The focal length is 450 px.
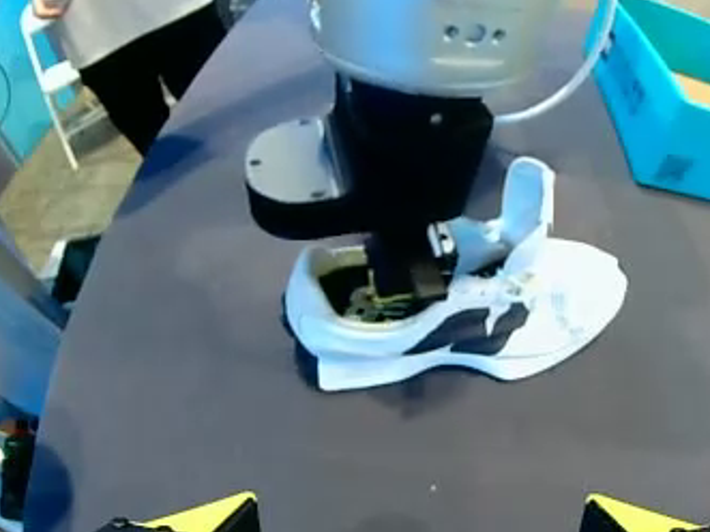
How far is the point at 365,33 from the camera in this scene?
0.478ft

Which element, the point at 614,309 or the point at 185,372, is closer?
the point at 614,309

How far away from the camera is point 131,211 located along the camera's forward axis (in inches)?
20.25

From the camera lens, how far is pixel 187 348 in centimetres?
40.1

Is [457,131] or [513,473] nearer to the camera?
[457,131]

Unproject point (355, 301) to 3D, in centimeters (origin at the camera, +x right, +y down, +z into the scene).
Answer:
(0.0, 2.7, 34.2)

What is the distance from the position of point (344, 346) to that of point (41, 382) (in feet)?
2.411

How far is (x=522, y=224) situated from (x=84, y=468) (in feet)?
1.421

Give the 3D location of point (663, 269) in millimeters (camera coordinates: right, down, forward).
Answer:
(331, -8, 409)

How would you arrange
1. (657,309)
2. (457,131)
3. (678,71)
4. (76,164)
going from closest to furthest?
(457,131), (657,309), (678,71), (76,164)

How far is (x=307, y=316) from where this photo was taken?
1.000 feet

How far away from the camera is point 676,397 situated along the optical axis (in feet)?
1.078

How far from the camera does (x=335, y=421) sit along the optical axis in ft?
1.153

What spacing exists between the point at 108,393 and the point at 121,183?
5.260ft

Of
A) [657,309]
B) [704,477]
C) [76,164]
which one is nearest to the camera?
[704,477]

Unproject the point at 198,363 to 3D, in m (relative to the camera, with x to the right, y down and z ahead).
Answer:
(-0.146, 0.084, 0.392)

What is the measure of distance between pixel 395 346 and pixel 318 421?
0.101 metres

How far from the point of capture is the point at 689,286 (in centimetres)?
39.5

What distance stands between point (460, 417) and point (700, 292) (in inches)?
12.26

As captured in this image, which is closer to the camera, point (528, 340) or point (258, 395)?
point (528, 340)

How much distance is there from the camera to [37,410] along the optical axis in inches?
27.48

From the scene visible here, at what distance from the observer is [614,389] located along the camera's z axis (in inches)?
13.46

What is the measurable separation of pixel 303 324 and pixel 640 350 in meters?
0.309
